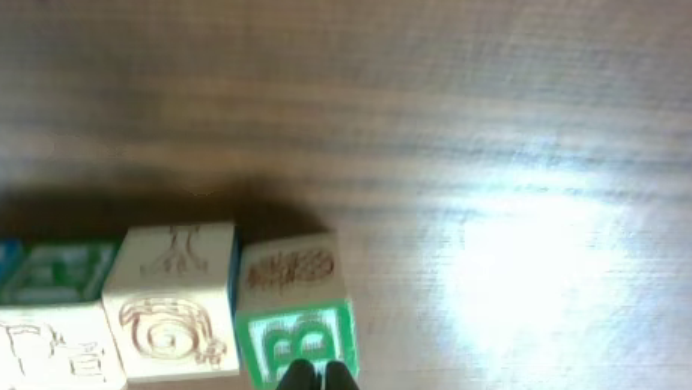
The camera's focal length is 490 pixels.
<question>Report the depth value at the surface at [349, 2]. (Unit: inches) Format: JSON</question>
<answer>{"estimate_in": 4.9}</answer>
<question>Give me the depth of the surface at [537, 228]. (Unit: inches) Format: JSON</question>
<answer>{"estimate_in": 6.3}</answer>
<question>how far away is the surface at [136, 375] from the camera in this shot
(Unit: inches) Format: JSON</question>
<answer>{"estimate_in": 4.9}</answer>
<question>Give me the range from the camera to the surface at [220, 365]. (Unit: inches) Format: JSON</question>
<answer>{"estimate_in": 5.0}</answer>
<question>Is the separation between the surface at [613, 210] and the camera under 10 inches? Format: JSON</question>
<answer>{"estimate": true}</answer>
<question>Let me know the depth of the surface at [339, 342]. (Unit: inches) Format: JSON</question>
<answer>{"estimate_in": 5.1}</answer>
<question>Please give distance of the surface at [239, 83] from the surface at [339, 342]. (Unit: inches) Format: JSON</question>
<answer>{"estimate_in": 2.9}</answer>
